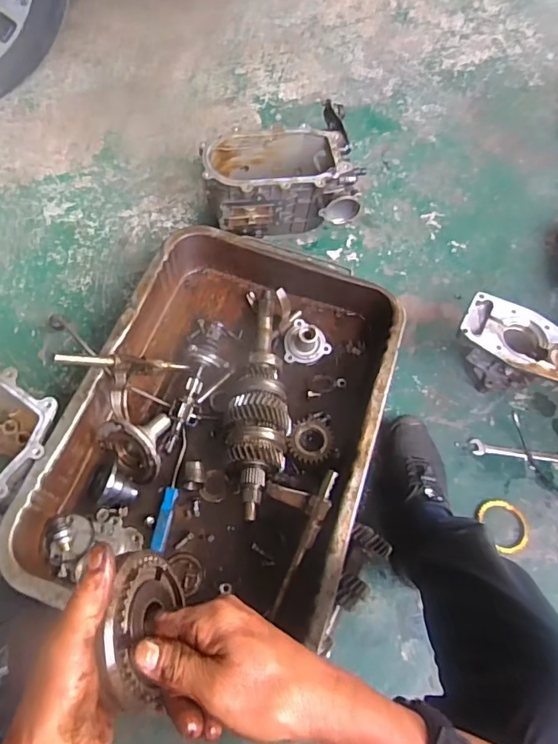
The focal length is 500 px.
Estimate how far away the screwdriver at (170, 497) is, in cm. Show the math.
Edges: (185, 430), (155, 552)
Actual size parallel to the image plane: about 19.8 cm
Size in the image = sqrt((185 - 155)^2 + (552 - 430)^2) = 126 px
Depth = focal length * actual size / size in the image = 500 * 19.8 / 126 = 78.6 cm
